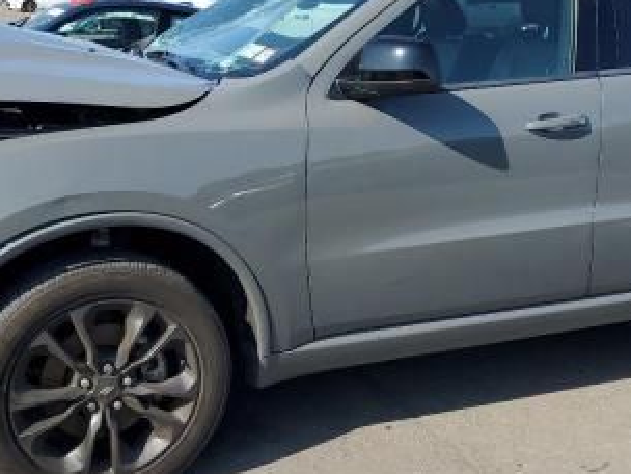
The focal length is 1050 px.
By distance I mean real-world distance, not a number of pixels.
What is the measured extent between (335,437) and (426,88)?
140 centimetres

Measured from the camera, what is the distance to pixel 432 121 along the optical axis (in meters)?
3.71

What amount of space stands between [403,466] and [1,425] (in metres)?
1.40

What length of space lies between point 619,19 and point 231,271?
1.85 m

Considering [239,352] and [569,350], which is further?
[569,350]

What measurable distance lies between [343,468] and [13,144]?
1617mm

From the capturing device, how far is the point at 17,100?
329cm

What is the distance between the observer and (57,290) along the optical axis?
3361mm

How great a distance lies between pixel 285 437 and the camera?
4.08 meters

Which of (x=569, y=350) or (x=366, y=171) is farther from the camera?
(x=569, y=350)

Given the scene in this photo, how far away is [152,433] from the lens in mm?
3634

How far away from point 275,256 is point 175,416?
2.08 feet

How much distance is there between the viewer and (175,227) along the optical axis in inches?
136

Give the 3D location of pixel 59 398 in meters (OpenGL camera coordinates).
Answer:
(-0.82, -0.52, -3.46)

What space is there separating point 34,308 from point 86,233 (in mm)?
298

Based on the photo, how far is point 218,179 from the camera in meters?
3.46

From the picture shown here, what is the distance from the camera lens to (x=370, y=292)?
3.75 meters

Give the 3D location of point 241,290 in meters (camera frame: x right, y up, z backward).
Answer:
(-0.25, -0.18, -3.68)

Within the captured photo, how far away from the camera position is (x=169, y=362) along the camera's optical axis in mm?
3639

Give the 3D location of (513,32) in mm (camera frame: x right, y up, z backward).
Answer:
(761, 785, -3983)
